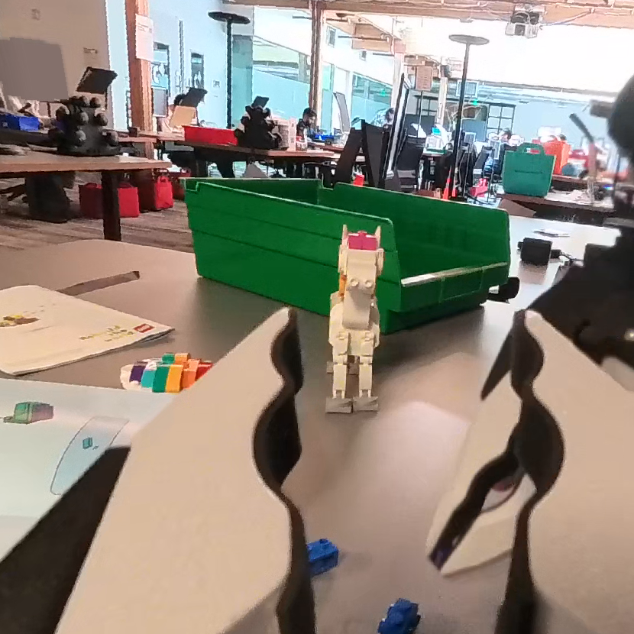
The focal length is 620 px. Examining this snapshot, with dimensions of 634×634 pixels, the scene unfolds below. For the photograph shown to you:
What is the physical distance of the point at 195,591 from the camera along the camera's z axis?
71 mm

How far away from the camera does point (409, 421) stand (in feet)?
1.239

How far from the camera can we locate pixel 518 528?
0.252 ft

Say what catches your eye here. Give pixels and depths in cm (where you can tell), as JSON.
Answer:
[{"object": "blue bricks", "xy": [321, 554]}, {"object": "green bin", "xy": [284, 238], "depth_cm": 59.8}]

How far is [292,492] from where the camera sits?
0.979 ft

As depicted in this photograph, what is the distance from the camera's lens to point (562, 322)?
0.774 feet

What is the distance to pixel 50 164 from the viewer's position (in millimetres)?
2957

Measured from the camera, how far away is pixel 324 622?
215mm
